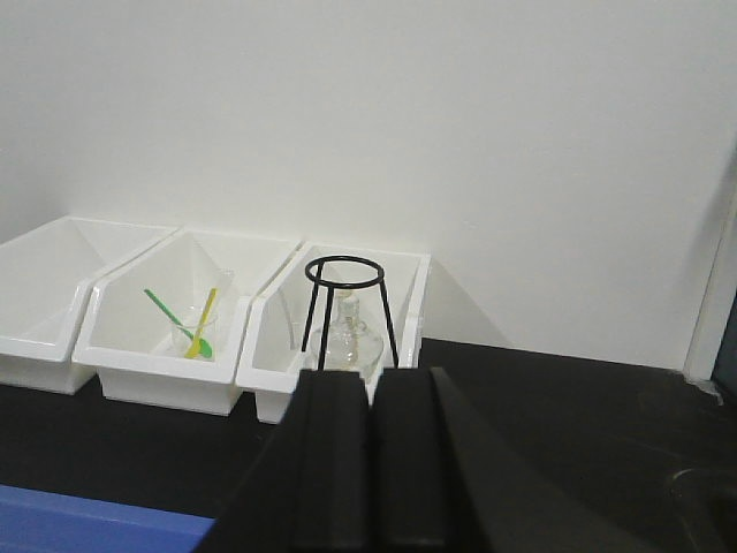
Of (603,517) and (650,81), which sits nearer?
(603,517)

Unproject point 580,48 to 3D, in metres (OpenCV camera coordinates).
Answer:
(0.216, -0.216, 0.591)

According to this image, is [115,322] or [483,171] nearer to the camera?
[115,322]

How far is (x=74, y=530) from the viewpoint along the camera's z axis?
0.387 metres

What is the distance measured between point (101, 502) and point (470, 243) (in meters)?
0.453

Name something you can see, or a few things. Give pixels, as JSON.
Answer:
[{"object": "black wire stand", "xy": [327, 319]}]

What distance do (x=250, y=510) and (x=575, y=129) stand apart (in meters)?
0.618

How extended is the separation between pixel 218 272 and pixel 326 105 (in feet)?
0.818

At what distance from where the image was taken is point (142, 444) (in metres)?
0.507

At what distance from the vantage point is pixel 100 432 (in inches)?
20.41

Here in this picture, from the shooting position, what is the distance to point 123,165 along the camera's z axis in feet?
2.334

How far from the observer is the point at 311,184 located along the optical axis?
68.2 cm

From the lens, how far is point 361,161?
0.664 meters

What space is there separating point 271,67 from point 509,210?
315 mm

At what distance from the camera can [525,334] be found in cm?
70.3

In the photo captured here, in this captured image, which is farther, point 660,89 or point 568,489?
point 660,89

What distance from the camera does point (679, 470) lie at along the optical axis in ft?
1.697

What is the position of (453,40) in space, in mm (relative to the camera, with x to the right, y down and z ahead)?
(87, -231, 606)
